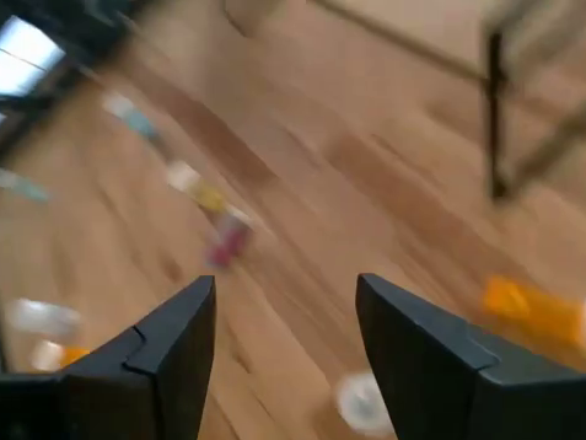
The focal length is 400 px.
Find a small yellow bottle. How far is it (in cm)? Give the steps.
Pixel: (568, 320)
Opposite edges: (538, 333), (552, 295)
Span in pixels = √((552 - 538)² + (333 - 295)²) = 40 px
Physical span ≈ 2.8 cm
Depth = focal length · physical span / span in pixels = 400 · 2.8 / 40 = 28.0 cm
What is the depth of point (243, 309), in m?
0.377
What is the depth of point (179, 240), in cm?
44.4
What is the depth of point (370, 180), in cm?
36.8
